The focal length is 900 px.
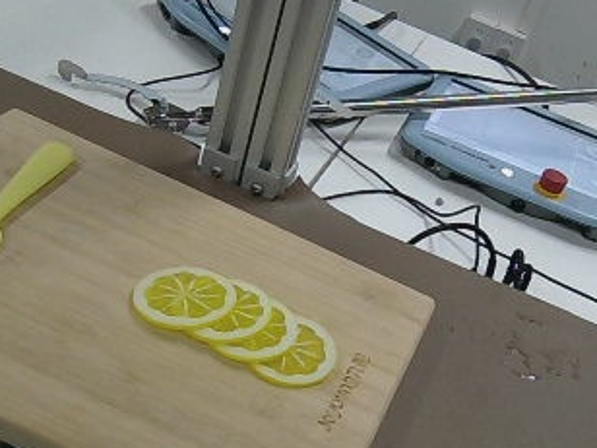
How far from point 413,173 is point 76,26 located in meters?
0.413

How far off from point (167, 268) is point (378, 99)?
51.0cm

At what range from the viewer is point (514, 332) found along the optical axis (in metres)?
0.626

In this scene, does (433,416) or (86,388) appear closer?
(86,388)

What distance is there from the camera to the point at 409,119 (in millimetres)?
1016

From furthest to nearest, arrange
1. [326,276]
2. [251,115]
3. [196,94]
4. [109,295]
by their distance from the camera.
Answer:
1. [196,94]
2. [251,115]
3. [326,276]
4. [109,295]

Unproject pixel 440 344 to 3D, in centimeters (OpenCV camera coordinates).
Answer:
(9.6, 8.1, 59.6)

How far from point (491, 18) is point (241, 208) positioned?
204.3cm

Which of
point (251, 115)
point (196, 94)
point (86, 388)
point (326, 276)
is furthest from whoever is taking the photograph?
point (196, 94)

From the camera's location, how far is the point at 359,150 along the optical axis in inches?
38.93

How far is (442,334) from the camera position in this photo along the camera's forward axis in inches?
23.84

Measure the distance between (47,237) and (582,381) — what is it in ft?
1.192

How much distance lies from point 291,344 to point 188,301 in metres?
0.065

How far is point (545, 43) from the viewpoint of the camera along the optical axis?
2505 millimetres

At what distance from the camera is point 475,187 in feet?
3.207

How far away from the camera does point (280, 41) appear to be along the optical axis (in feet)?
1.996

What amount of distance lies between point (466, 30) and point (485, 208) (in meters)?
1.723

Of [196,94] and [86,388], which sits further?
[196,94]

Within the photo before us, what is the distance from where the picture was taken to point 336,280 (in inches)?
23.45

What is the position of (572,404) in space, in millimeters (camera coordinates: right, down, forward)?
(183, 120, 579)

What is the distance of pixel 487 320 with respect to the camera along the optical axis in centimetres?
62.9

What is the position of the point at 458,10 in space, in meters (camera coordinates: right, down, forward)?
(0.453, -0.602, 2.545)
